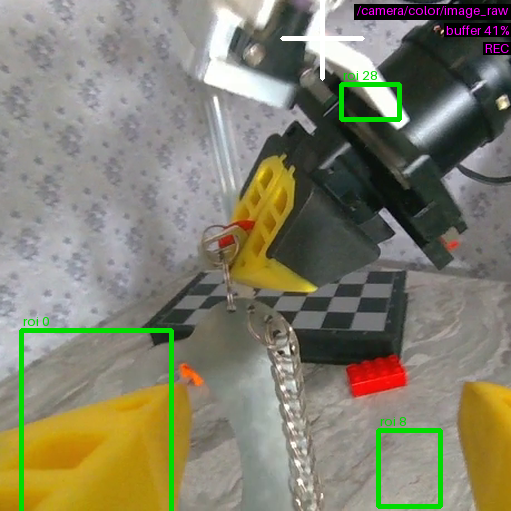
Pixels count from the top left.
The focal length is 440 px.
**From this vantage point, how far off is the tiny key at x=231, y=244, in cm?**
The depth is 20.2 cm.

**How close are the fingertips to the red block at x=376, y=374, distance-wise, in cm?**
The fingertips are 41.9 cm from the red block at x=376, y=374.

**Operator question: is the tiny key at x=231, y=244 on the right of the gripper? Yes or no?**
no

